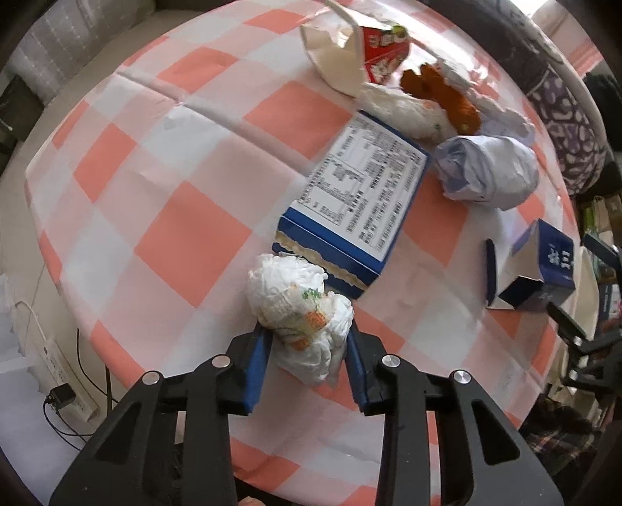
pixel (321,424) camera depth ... 11.7 centimeters
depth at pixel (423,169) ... 12.8 centimeters
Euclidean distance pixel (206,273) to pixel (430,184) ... 15.6 centimeters
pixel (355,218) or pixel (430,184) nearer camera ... Pixel (355,218)
